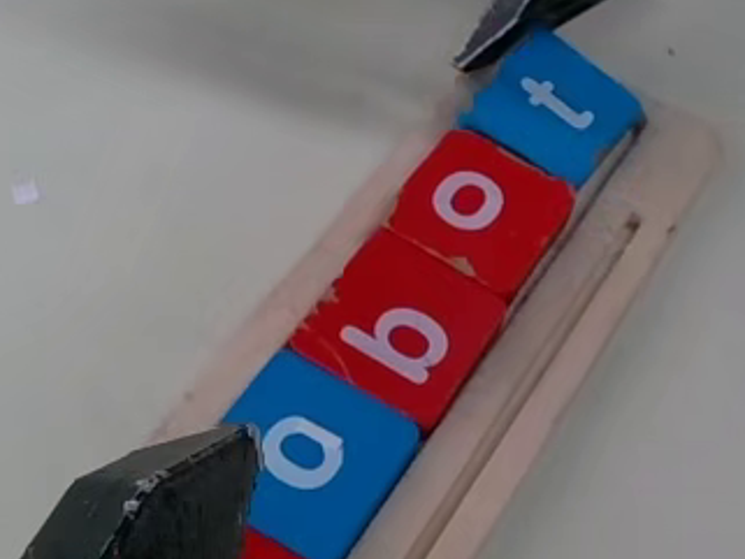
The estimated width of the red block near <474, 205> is 3.2 cm.
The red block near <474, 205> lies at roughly 18.6 cm from the camera.
